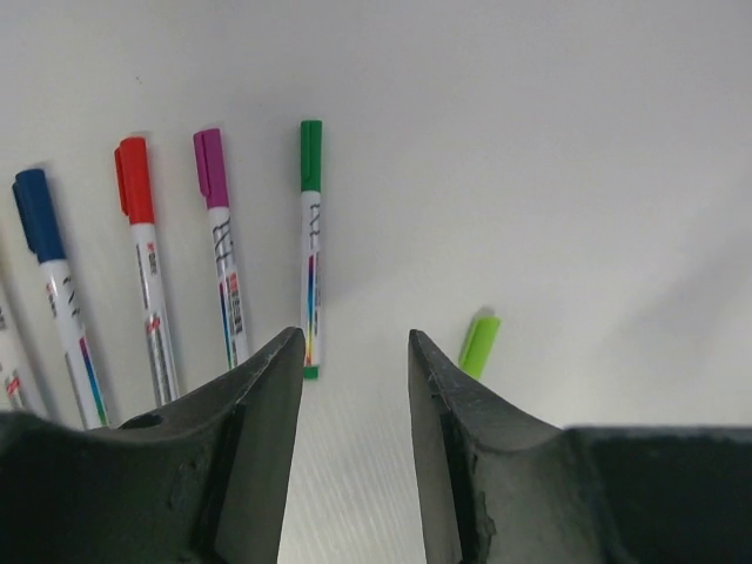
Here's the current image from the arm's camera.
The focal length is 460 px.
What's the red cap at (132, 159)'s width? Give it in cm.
1.3 centimeters.
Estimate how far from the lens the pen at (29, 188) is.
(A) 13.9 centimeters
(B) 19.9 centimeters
(B) 19.9 centimeters
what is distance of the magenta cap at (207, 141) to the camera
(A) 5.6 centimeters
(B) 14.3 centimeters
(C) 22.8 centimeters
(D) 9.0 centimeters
(C) 22.8 centimeters
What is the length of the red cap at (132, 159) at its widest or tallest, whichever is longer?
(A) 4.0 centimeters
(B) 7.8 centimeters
(A) 4.0 centimeters
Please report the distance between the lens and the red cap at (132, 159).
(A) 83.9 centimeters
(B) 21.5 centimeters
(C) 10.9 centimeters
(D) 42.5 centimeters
(B) 21.5 centimeters
